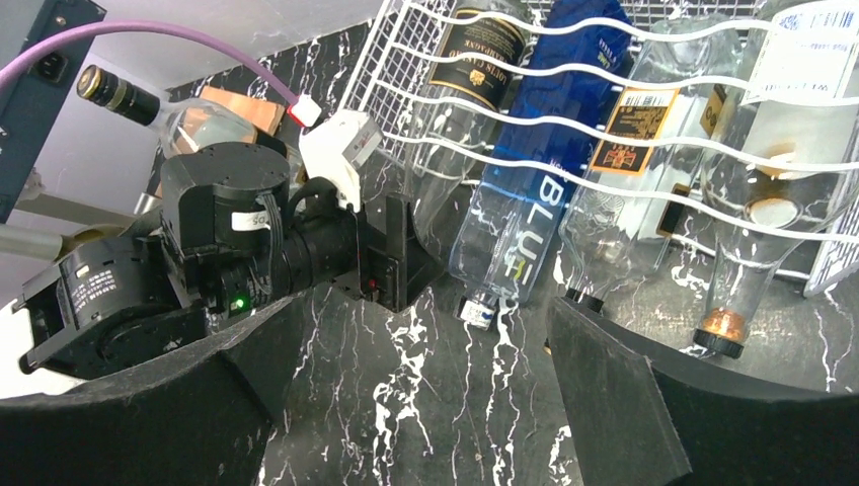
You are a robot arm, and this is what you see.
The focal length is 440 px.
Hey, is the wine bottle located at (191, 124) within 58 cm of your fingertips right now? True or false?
true

